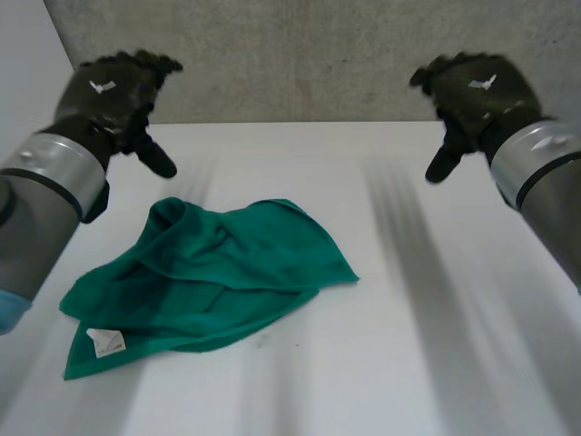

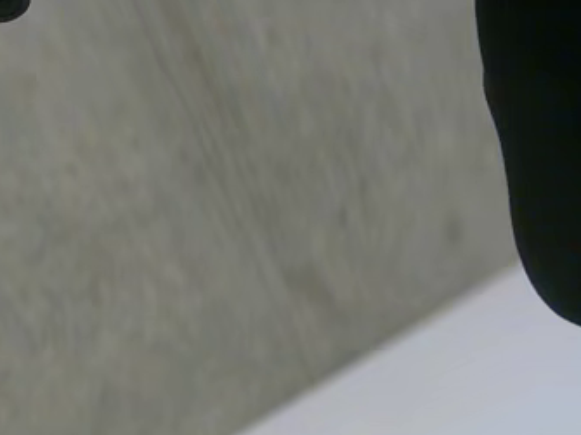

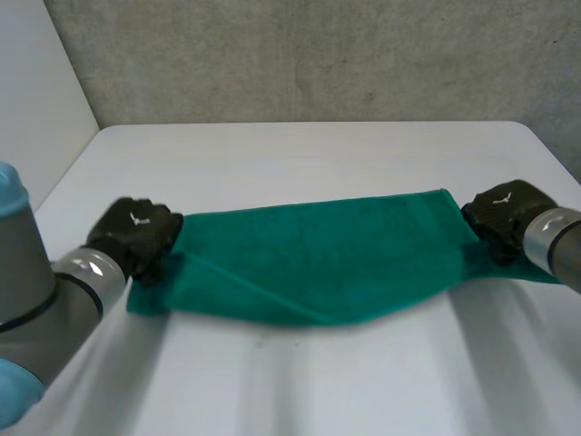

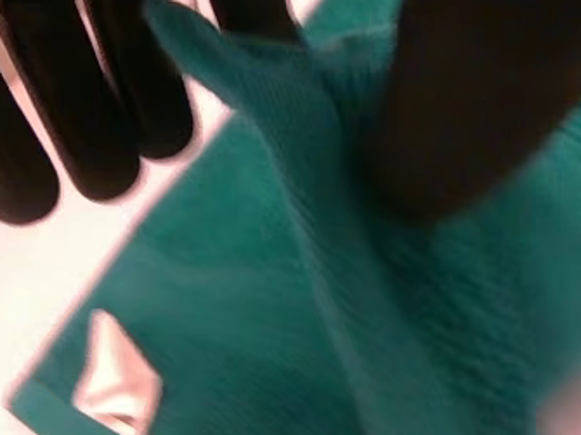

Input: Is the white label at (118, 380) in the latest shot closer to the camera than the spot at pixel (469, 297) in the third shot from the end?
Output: yes
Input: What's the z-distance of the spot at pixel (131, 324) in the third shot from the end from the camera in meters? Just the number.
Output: 0.654
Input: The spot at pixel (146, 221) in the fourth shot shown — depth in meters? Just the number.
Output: 0.377
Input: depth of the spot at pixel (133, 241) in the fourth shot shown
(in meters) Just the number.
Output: 0.369
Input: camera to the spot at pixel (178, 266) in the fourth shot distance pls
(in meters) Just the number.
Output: 0.337
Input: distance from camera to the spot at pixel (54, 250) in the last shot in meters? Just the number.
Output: 0.416
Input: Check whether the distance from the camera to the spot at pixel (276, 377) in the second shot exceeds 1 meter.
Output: no
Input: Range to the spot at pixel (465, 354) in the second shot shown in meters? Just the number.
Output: 0.665
